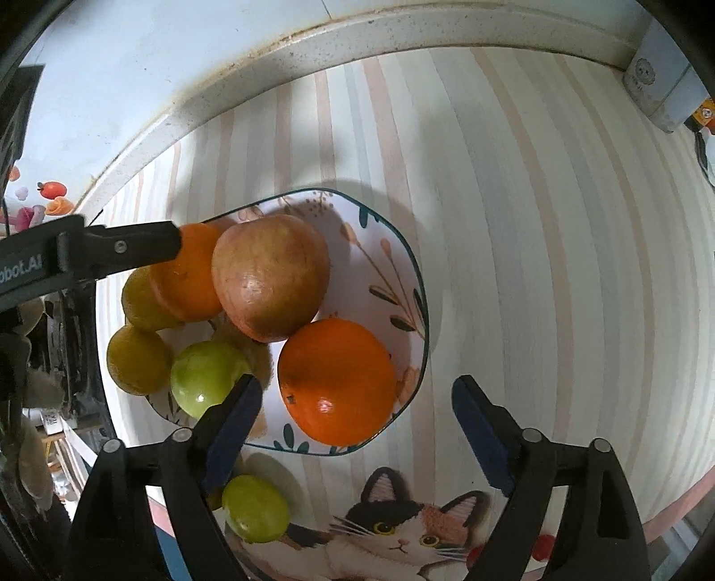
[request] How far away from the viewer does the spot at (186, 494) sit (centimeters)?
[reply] Around 4.5 centimeters.
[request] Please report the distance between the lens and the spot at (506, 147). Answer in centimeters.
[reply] Looks like 14.3 centimeters.
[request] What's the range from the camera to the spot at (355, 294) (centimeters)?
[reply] Around 16.1 centimeters.
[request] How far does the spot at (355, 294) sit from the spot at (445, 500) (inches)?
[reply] It's about 6.2 inches.
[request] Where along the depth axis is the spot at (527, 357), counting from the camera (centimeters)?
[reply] It's roughly 14.1 centimeters from the lens.
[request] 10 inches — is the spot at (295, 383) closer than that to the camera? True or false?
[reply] True
